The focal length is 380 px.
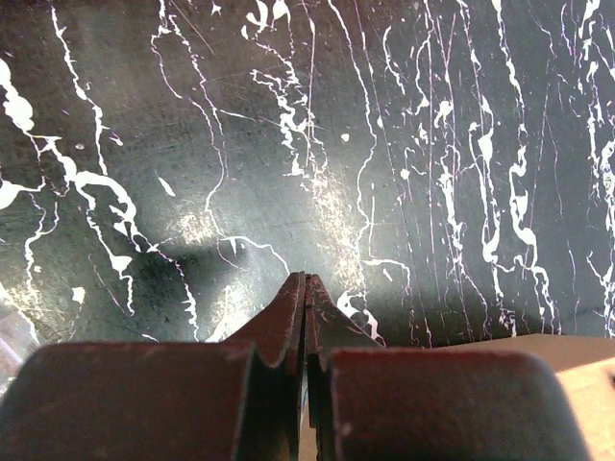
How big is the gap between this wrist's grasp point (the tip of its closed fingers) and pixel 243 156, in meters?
0.076

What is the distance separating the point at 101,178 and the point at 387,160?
156 millimetres

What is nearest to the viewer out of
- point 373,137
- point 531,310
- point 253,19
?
point 253,19

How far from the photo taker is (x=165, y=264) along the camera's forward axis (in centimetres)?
17.4

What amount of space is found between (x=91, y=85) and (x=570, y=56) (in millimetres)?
358

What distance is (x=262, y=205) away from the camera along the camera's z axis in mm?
194

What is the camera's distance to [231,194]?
0.186 m

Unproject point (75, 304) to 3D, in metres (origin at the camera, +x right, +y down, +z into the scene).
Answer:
(-0.100, 0.030, 0.158)

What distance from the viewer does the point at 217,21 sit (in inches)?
6.95

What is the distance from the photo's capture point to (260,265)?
0.197 m

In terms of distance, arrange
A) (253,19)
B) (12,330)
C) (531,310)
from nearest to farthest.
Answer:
(12,330) → (253,19) → (531,310)

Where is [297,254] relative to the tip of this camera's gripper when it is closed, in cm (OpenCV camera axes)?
(-0.4, -0.8, 5.7)

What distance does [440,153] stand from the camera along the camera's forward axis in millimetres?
250

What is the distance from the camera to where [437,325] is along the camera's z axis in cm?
26.1

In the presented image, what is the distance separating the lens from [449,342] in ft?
0.881

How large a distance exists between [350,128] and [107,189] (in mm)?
131

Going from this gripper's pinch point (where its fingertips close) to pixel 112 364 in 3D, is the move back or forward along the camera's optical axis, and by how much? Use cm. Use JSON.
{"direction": "back", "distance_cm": 11.7}

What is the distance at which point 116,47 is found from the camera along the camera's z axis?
158 mm

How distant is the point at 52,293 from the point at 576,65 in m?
0.408

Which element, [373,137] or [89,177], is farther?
[373,137]

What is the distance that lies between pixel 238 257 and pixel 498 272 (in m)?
0.207

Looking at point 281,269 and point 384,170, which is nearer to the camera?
point 281,269

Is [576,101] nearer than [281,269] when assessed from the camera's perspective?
No

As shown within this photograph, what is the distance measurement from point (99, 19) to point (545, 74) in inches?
12.36

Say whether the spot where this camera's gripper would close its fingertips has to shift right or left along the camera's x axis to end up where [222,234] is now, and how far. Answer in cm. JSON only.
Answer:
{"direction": "left", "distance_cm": 4.1}

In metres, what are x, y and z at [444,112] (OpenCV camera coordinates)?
(0.091, -0.081, 0.249)

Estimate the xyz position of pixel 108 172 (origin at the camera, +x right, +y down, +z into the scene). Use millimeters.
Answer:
(-87, -27, 160)
